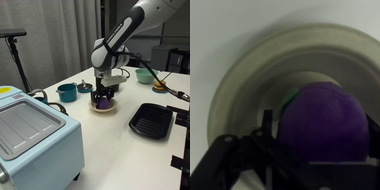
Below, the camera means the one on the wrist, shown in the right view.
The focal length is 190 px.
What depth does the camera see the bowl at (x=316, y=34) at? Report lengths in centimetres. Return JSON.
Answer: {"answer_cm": 13}
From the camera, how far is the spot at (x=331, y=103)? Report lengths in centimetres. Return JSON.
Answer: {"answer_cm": 12}
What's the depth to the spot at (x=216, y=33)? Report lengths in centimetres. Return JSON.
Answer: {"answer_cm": 15}
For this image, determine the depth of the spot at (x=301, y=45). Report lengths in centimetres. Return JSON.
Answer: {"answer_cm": 13}
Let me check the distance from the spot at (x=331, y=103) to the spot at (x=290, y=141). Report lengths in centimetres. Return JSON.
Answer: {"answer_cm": 4}
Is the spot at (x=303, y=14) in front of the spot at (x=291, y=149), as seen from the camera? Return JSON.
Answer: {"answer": false}
